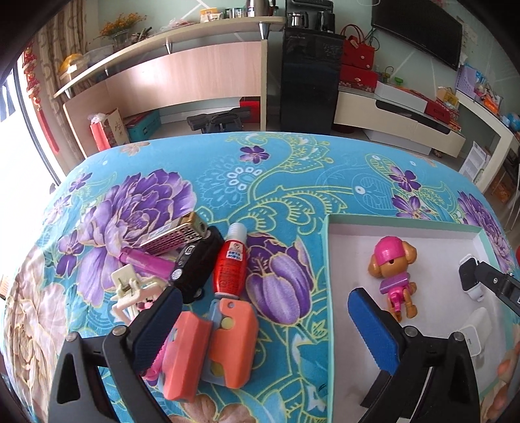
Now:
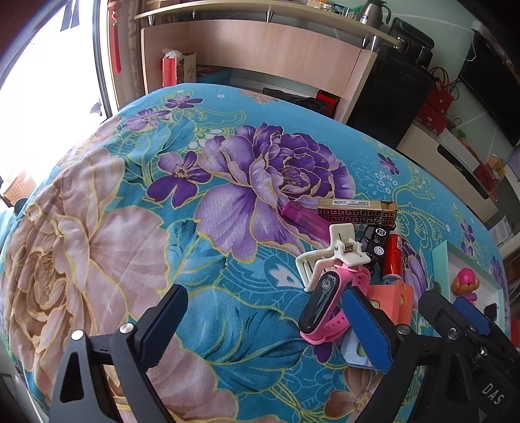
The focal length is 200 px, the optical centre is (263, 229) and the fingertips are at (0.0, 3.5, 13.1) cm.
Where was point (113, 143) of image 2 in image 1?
[39, 239]
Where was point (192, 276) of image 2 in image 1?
[75, 323]
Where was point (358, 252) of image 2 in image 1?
[134, 291]
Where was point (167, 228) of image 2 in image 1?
[66, 293]
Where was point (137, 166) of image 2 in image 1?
[49, 253]
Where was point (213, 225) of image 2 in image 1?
[84, 285]
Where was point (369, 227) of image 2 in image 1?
[184, 247]
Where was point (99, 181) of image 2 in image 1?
[35, 271]
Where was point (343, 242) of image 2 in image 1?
[122, 285]
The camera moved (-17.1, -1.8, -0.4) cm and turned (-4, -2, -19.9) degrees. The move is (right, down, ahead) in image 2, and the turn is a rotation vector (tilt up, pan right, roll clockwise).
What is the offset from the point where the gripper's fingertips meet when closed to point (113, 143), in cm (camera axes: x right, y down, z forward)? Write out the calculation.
Same point in image 1: (39, 239)
Lens distortion: too large to triangulate
Estimated depth: about 18.9 cm
Right of the camera: about -19.7 cm
Down from the camera: about -11.2 cm
Offset = (right, down, depth) - fingertips = (-19.7, -11.2, 18.9) - (0.0, 3.5, 13.1) = (-19.7, -14.7, 5.8) cm
Between the fingers? no
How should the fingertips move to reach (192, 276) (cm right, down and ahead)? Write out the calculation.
Same point in image 1: (75, 323)
Lens distortion: too large to triangulate
Estimated depth: about 14.2 cm
Right of the camera: about -5.4 cm
Down from the camera: about 3.6 cm
Offset = (right, down, depth) - fingertips = (-5.4, 3.6, 14.2) - (0.0, 3.5, 13.1) = (-5.4, 0.1, 1.1) cm
Between the fingers? no
